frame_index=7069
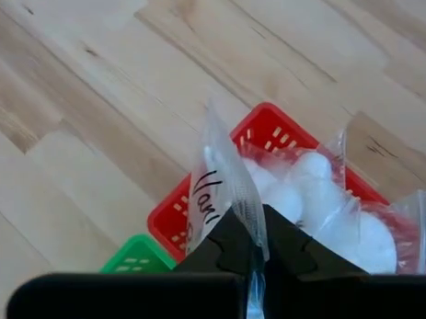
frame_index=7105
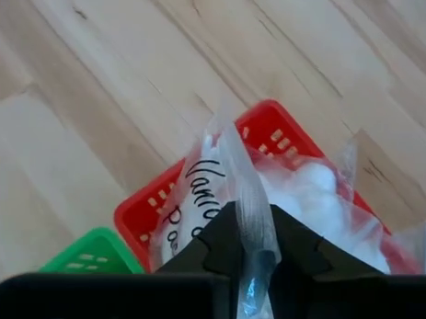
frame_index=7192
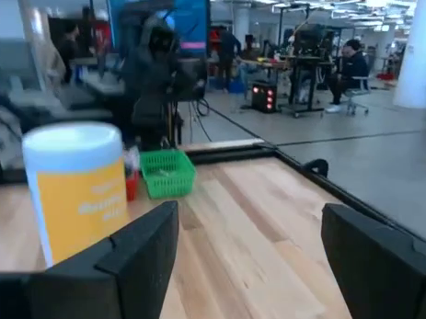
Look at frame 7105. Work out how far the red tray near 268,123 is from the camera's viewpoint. That's 17.6 centimeters.
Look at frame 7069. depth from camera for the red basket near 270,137 Roughly 20.1 centimeters.
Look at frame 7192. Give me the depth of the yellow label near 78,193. Estimated at 33.8 centimeters.
